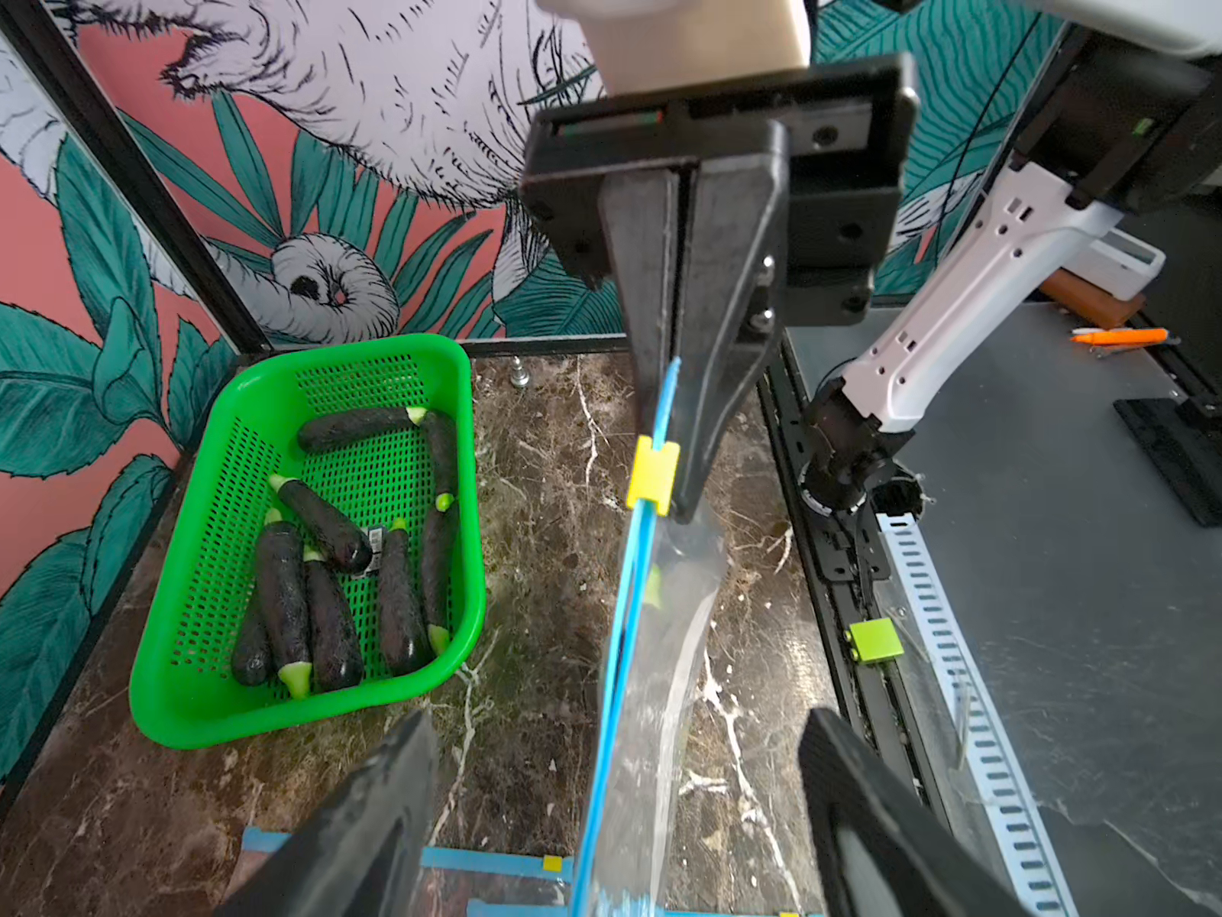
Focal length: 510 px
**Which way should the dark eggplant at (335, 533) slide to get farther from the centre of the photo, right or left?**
left

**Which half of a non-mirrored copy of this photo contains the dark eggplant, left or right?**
left

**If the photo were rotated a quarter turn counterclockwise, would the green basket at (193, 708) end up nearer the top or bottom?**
bottom

